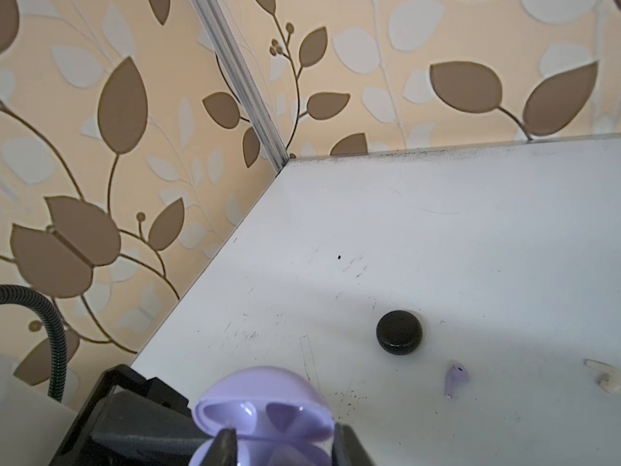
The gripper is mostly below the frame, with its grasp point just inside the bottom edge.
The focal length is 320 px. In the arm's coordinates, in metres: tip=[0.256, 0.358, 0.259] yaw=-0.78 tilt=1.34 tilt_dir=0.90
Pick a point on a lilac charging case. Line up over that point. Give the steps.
Lilac charging case: at (264, 402)
Spot straight below the gripper: (293, 457)
Gap right in the picture ≈ -0.005 m
Gap up in the picture ≈ 0.013 m
Picture right, in the arm's axes = (cos(yaw), sin(yaw)) = (cos(-0.78), sin(-0.78)) = (0.711, -0.703)
Picture up, in the arm's axes = (-sin(yaw), cos(yaw)) = (0.703, 0.711)
Move = gap right · picture right + gap up · picture up = -0.005 · (0.711, -0.703) + 0.013 · (0.703, 0.711) = (0.006, 0.013) m
Target = tip + move = (0.256, 0.358) + (0.006, 0.013) = (0.262, 0.371) m
Distance to move = √(0.006² + 0.013²) = 0.014 m
Lined up before the move (within 0.02 m)? 0.014 < 0.02, so yes
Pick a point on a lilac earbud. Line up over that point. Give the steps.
Lilac earbud: at (457, 375)
Spot straight below the gripper: (293, 457)
Gap right in the picture ≈ 0.077 m
Gap up in the picture ≈ 0.133 m
Picture right, in the arm's axes = (cos(yaw), sin(yaw)) = (cos(-0.78), sin(-0.78)) = (0.711, -0.703)
Picture up, in the arm's axes = (-sin(yaw), cos(yaw)) = (0.703, 0.711)
Move = gap right · picture right + gap up · picture up = 0.077 · (0.711, -0.703) + 0.133 · (0.703, 0.711) = (0.148, 0.040) m
Target = tip + move = (0.256, 0.358) + (0.148, 0.040) = (0.404, 0.398) m
Distance to move = √(0.148² + 0.040²) = 0.153 m
Lined up before the move (within 0.02 m)? 0.153 ≥ 0.02, so no
